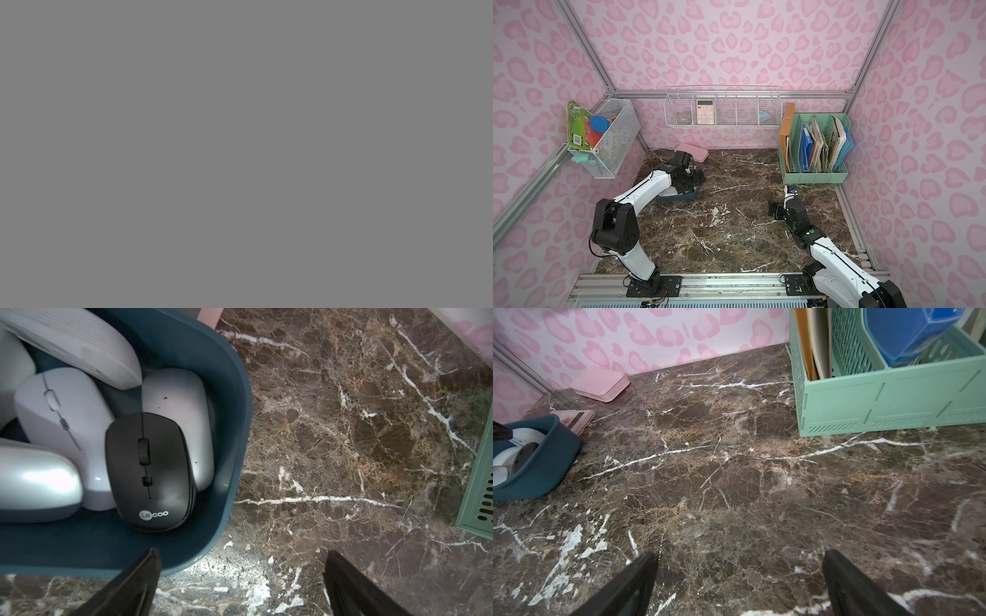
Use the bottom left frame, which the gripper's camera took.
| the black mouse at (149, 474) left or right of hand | Left |
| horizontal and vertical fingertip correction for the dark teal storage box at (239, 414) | Left 1mm; up 56mm |
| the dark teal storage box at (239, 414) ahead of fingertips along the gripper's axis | 82mm |
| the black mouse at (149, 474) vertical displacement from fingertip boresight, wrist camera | Up 25mm |
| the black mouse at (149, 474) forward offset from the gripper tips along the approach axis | 44mm |
